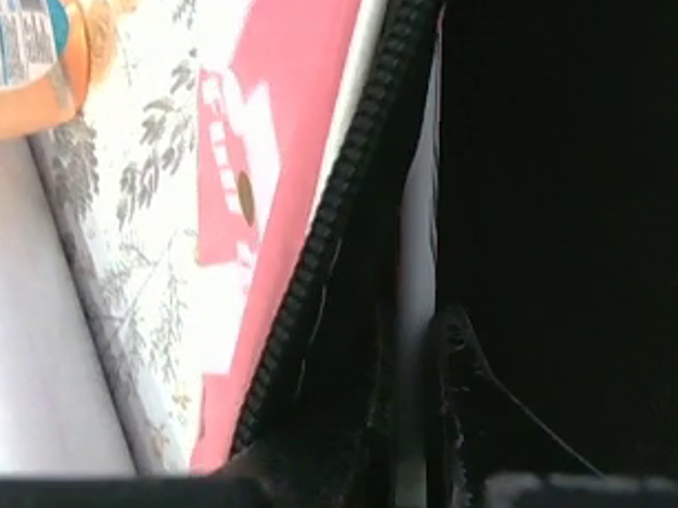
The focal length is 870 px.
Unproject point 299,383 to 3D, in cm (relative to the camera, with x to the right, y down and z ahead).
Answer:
(-0.4, 1.5, 10.4)

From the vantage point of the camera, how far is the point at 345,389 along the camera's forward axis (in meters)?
0.11

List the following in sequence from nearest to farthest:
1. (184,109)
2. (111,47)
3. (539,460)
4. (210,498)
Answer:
(210,498), (539,460), (184,109), (111,47)

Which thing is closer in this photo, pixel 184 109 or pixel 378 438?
pixel 378 438

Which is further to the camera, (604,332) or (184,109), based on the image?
(184,109)

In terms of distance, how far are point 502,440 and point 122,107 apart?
31.3 cm

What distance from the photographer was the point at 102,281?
394mm

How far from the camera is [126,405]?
38.0cm

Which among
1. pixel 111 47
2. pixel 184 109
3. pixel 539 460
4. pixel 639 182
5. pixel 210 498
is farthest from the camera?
pixel 111 47

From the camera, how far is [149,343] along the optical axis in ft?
1.18

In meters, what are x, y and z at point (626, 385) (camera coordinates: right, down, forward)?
(0.058, 0.027, 0.172)

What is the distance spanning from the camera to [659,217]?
165 millimetres

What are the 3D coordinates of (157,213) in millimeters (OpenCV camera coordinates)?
(-70, -16, 347)

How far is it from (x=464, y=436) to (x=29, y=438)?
29.1 centimetres

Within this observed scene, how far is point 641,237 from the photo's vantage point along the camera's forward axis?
16.8cm

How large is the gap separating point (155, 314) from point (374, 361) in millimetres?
251

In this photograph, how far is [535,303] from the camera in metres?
0.18

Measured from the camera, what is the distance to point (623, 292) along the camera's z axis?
17.1 cm

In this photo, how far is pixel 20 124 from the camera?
393 millimetres

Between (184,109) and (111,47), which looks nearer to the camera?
(184,109)

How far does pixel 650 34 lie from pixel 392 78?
0.09 meters

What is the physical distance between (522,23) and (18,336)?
270 millimetres

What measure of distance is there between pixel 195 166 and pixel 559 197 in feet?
0.56
